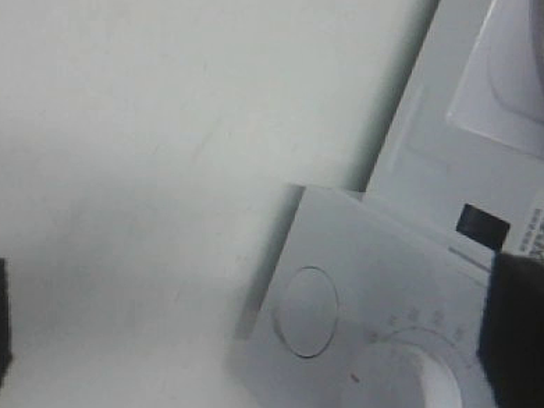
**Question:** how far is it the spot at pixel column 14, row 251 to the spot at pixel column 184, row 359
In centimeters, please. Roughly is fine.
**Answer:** ~10 cm

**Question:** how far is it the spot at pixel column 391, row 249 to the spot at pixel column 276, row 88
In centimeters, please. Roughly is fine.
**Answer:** ~9 cm

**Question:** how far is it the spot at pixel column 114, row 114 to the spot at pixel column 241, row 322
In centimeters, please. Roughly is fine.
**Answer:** ~12 cm

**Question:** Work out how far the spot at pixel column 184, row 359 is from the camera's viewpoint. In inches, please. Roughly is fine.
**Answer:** ~13 in

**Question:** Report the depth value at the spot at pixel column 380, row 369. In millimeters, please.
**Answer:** ~240 mm

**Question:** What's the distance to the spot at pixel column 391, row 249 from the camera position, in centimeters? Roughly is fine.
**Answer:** ~27 cm

